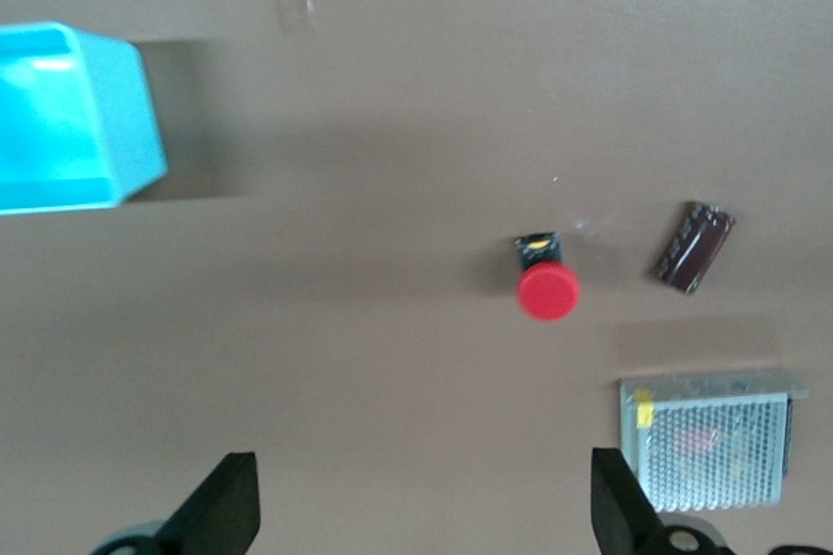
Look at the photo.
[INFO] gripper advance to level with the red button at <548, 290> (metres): 0.19
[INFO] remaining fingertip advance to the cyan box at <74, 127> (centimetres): 25
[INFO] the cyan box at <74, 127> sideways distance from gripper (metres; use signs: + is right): -0.27
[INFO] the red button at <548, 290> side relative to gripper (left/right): right
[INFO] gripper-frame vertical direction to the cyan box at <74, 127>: up
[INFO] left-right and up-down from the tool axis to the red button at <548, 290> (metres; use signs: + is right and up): [0.06, 0.02]
